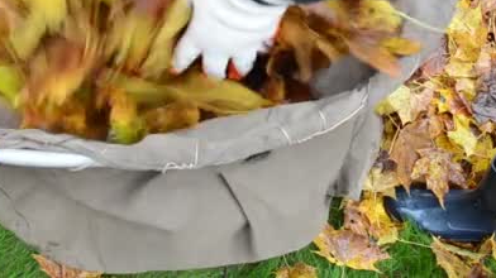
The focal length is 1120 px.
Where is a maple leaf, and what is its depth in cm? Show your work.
Location: (348, 249)
Opposite edges: (315, 239), (387, 258)
Apparent span = √((387 - 315)² + (258 - 239)²) = 74 px
Real span ≈ 12.2 cm
Distance from the camera = focal length · real span / apparent span = 1120 · 12.2 / 74 = 184.6 cm
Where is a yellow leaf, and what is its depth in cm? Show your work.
Location: (215, 94)
Opposite edges: (167, 85), (268, 104)
Apparent span = √((268 - 167)² + (104 - 85)²) = 103 px
Real span ≈ 13.0 cm
Distance from the camera = focal length · real span / apparent span = 1120 · 13.0 / 103 = 141.4 cm
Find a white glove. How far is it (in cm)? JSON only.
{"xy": [228, 17], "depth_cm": 133.8}
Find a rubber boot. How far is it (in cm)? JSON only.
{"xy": [473, 209], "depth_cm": 182.7}
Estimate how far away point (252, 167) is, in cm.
141.7
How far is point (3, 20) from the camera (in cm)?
140.6
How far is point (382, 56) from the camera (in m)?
1.363
